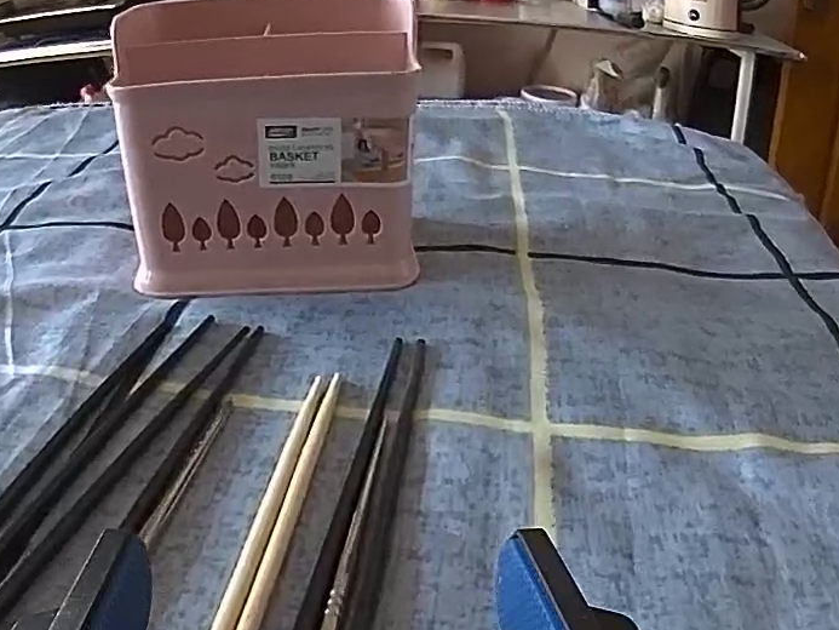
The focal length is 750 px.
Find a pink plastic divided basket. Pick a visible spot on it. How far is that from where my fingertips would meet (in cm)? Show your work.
Where the fingertips would meet: at (324, 565), depth ≈ 12.9 cm
Pink plastic divided basket: at (259, 112), depth ≈ 32.5 cm
Ahead = object depth - fingertip depth = 32.5 - 12.9 = 19.6 cm
Right of the fingertips ≈ -2.8 cm
Down from the fingertips ≈ -14.8 cm
Distance = √(ahead² + right² + down²) = √(19.6² + (-2.8)² + (-14.8)²) = 24.7 cm
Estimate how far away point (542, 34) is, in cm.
153.7
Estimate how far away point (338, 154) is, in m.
0.338
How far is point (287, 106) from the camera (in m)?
0.323
